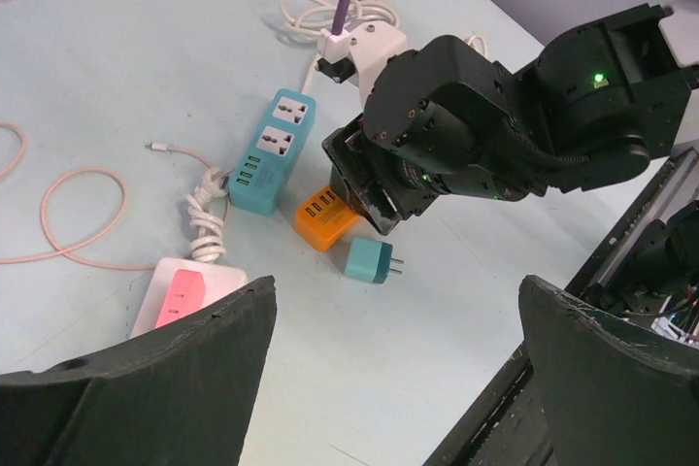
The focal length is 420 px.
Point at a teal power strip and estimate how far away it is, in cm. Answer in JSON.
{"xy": [259, 179], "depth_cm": 44.2}
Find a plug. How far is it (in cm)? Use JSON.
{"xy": [371, 257], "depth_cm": 43.8}
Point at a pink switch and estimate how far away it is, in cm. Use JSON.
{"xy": [187, 288], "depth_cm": 31.9}
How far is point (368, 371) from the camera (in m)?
0.413
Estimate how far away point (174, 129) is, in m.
0.476
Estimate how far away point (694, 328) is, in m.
0.537
